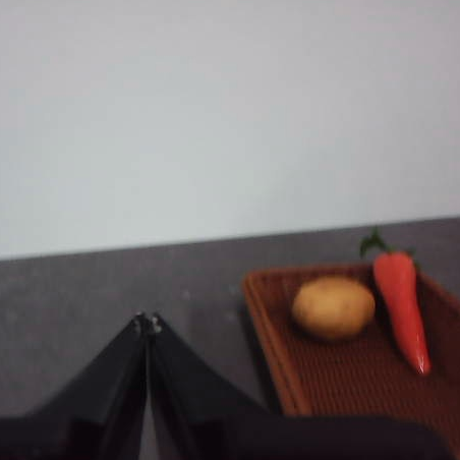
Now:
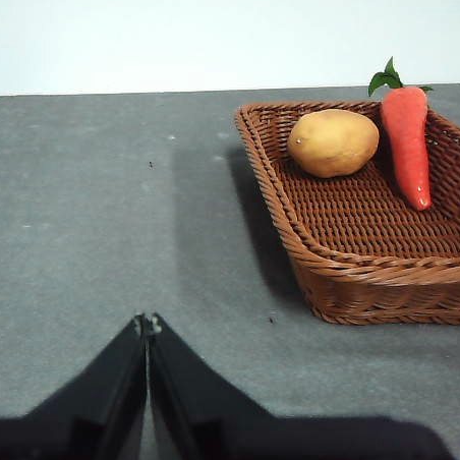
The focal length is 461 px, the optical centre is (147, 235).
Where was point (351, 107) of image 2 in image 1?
[346, 271]
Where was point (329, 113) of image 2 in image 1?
[326, 284]
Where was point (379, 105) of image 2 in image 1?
[371, 269]
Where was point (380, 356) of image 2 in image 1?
out of view
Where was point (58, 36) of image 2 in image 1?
[81, 204]
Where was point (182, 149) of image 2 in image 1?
[197, 308]
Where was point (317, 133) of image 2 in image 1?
[316, 306]
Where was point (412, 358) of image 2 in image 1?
out of view
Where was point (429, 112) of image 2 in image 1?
[418, 277]
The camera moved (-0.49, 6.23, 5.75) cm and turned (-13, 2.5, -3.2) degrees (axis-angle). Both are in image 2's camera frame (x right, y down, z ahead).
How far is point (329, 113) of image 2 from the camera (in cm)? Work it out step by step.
Same point in image 1: (326, 284)
Lens distortion: small
Corrected for the turn = (326, 284) rotated by (13, -2.5, 3.2) degrees = (303, 188)
Parallax in y = 188 - 113 = 75 px
Pixels from centre = 188 - 235 = -47 px
Depth = (focal length * move down - pixels from centre * move ahead) / parallax = (461 * 6.23 - (-47) * 5.75) / 75 = (2872.03 - (-270.25)) / 75 = 3142.28 / 75 = 41.9 cm
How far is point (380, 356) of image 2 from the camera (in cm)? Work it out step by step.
Same point in image 1: out of view, so can't triangulate
Depth by eye ≈ 27.5 cm
